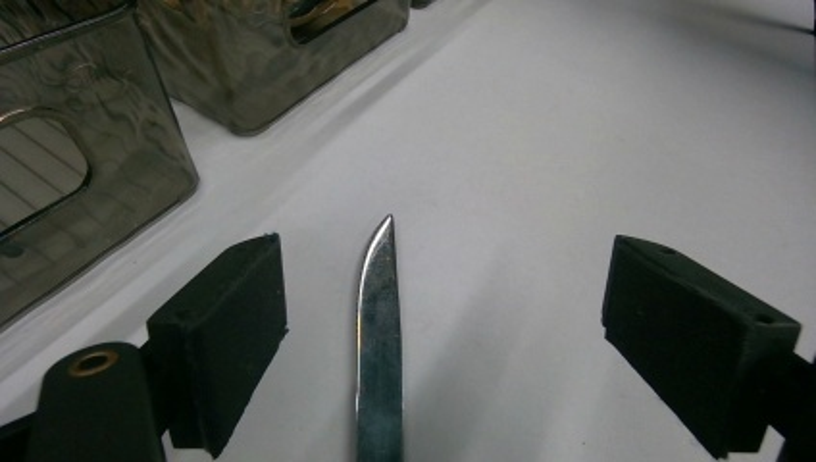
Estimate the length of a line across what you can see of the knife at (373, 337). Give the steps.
Physical size ≈ 1.5 cm
Edge pixels: (357, 337), (401, 337)
Size in the image = 401 − 357 = 44 px
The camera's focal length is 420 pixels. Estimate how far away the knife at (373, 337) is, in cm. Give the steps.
Distance from the camera = focal length × physical size / size in the image = 420 × 1.5 / 44 = 14.3 cm
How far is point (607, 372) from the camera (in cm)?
14.9
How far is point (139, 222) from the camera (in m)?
0.158
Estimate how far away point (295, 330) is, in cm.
14.5
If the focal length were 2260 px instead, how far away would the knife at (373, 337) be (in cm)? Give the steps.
Distance from the camera = focal length × physical size / size in the image = 2260 × 1.5 / 44 = 77.0 cm
